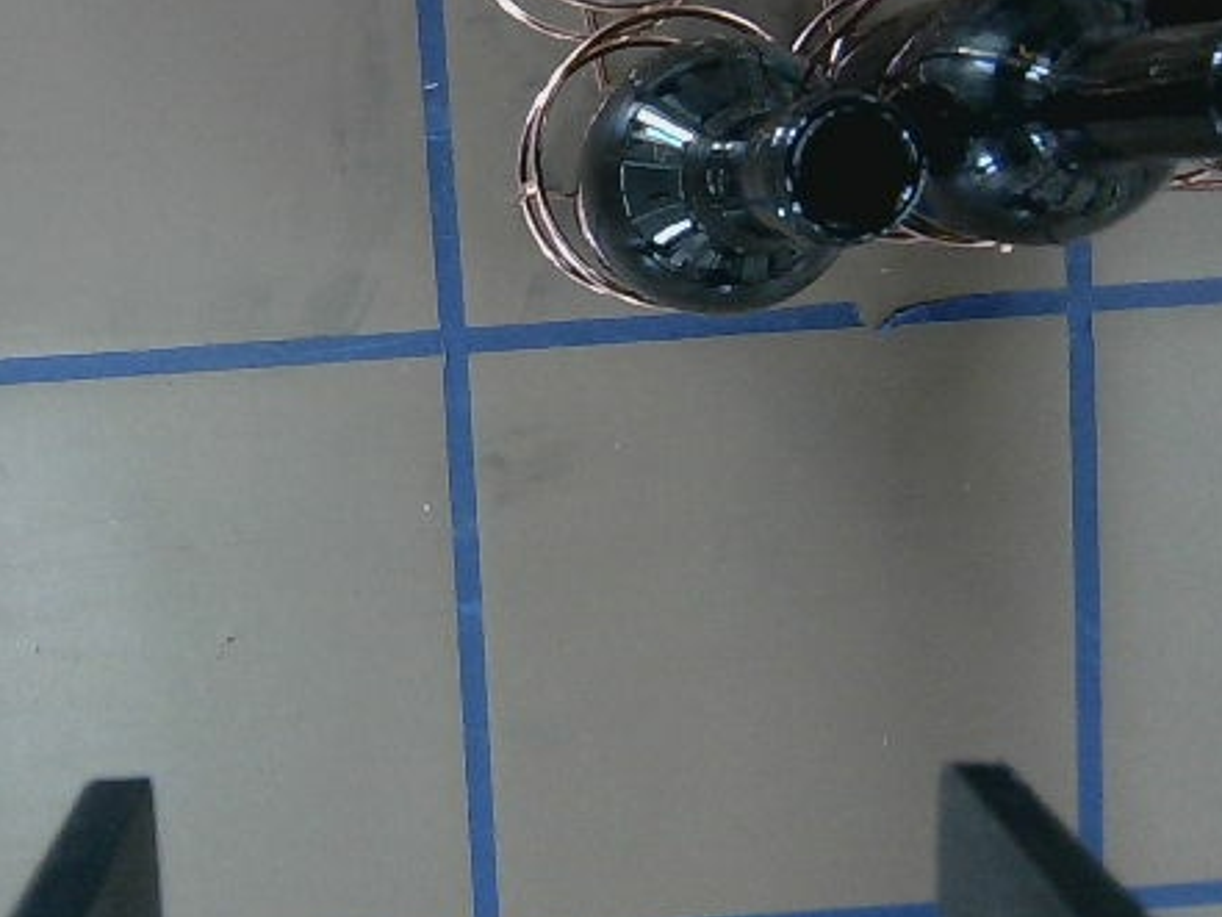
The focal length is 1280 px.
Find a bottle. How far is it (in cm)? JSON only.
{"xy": [719, 137], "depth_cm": 29.8}
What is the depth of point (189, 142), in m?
0.48
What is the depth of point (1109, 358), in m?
0.49
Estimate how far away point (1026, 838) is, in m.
0.13
